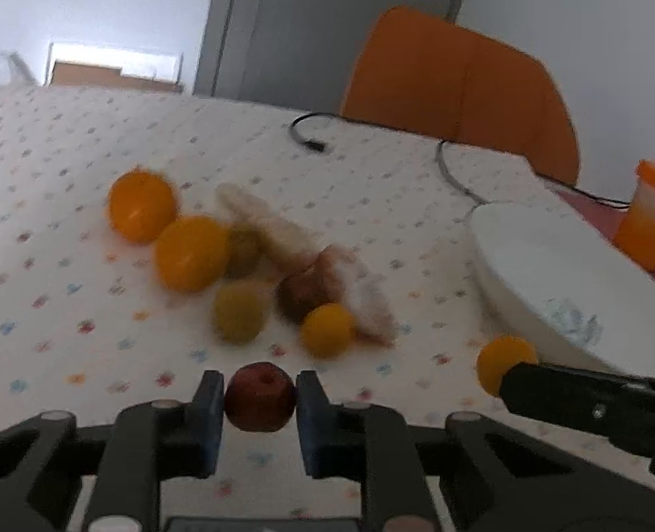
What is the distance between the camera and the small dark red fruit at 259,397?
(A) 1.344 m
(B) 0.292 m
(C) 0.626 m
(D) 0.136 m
D

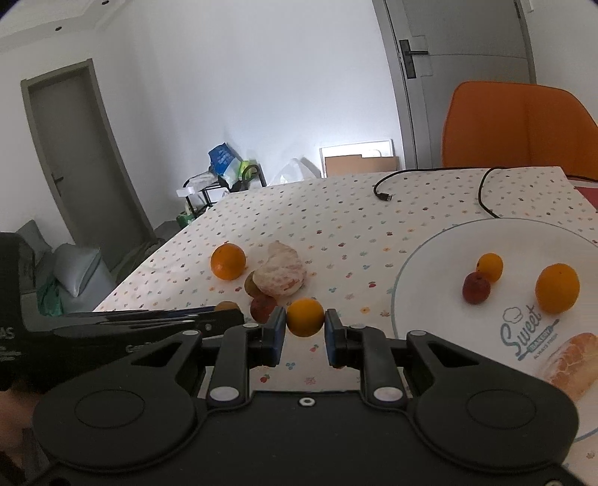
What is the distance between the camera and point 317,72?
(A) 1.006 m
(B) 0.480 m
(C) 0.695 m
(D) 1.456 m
D

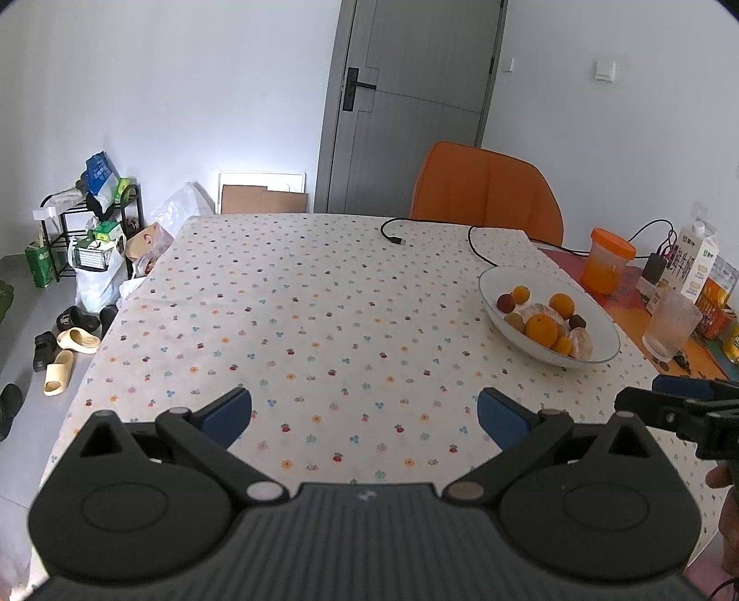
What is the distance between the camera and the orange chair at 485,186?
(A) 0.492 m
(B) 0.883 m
B

